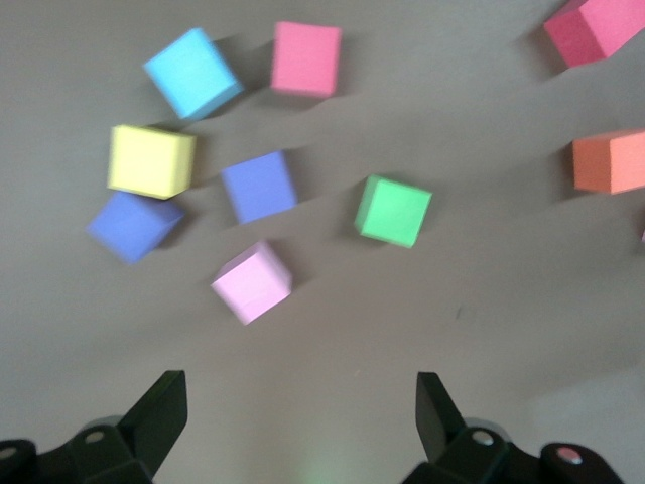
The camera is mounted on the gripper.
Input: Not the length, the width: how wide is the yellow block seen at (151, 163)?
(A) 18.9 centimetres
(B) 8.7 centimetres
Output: B
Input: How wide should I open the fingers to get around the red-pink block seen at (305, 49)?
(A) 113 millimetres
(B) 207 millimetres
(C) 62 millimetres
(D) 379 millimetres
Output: C
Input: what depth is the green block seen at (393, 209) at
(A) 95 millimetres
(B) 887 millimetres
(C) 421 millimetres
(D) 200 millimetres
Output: C
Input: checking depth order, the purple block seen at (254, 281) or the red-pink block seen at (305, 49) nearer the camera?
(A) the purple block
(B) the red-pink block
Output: B
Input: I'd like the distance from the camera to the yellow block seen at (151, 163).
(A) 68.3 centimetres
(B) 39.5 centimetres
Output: B
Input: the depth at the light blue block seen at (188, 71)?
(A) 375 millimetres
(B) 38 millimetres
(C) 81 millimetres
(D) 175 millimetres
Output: A
